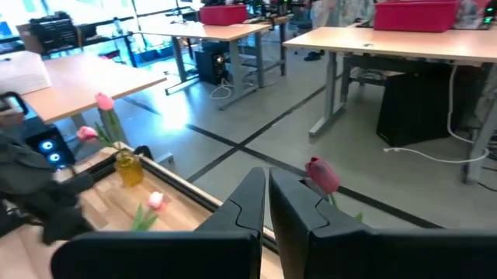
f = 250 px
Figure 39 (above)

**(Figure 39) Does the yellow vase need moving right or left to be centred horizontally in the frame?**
right

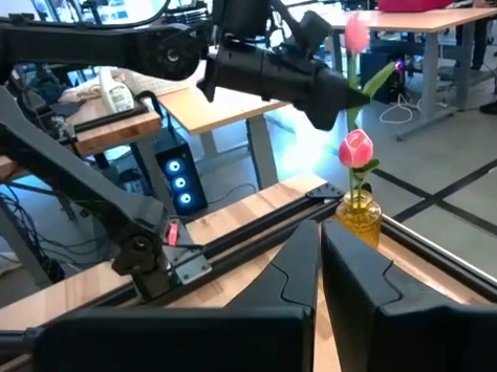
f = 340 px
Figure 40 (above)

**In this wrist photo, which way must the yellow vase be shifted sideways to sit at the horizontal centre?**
left

